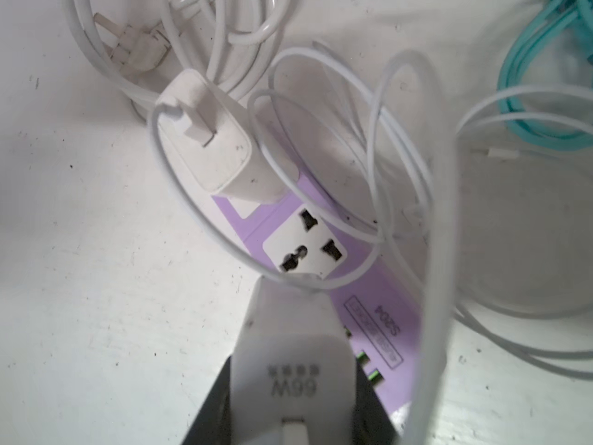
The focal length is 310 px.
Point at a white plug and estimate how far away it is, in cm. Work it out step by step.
Pixel: (291, 397)
Endpoints: (230, 375), (355, 378)
Size in the image = √((355 - 230)² + (378 - 375)²) = 125 px
True size ≈ 2.8 cm
Depth = focal length × true size / size in the image = 310 × 2.8 / 125 = 6.9 cm
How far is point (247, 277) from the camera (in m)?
0.20
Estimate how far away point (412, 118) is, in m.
0.18
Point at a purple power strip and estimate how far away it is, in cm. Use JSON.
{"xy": [378, 313], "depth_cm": 14.6}
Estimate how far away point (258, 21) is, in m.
0.21
